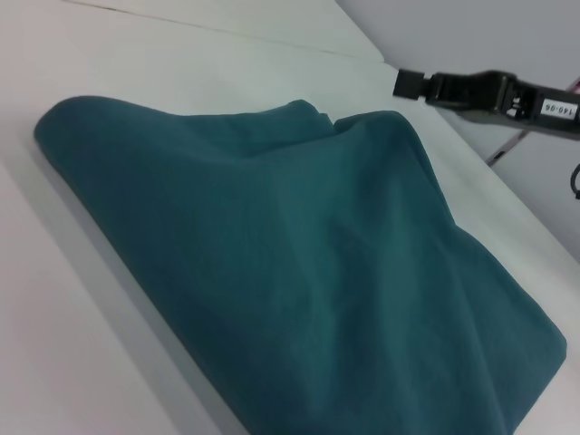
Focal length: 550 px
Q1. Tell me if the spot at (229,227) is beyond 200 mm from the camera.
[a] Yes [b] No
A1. [a]

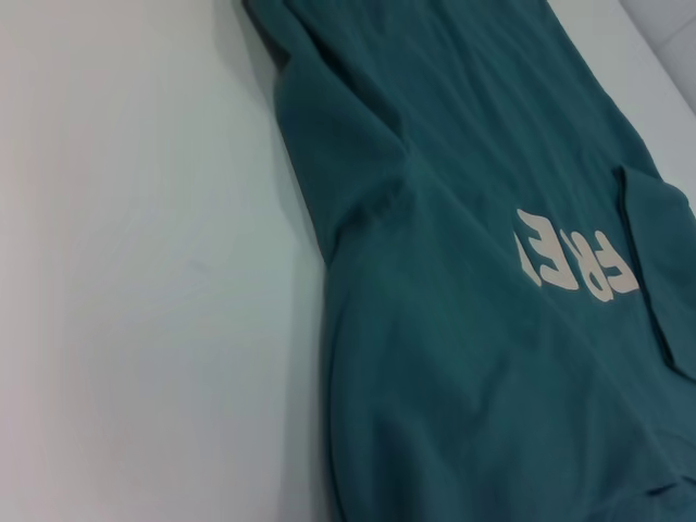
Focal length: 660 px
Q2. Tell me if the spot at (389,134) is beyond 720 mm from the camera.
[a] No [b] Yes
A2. [a]

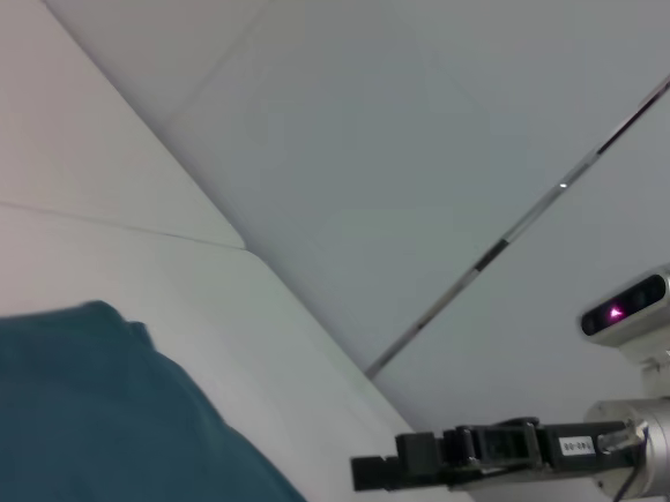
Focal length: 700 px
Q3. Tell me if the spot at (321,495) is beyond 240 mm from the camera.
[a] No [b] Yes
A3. [b]

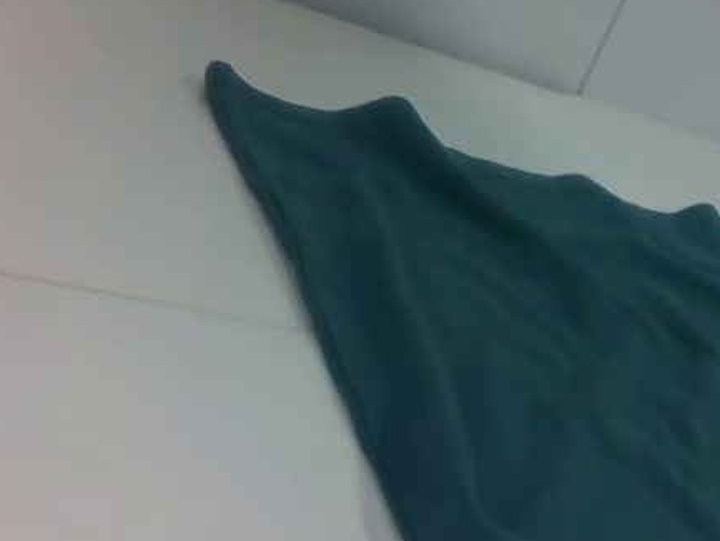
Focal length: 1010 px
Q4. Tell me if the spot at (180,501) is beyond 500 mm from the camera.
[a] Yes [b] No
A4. [b]

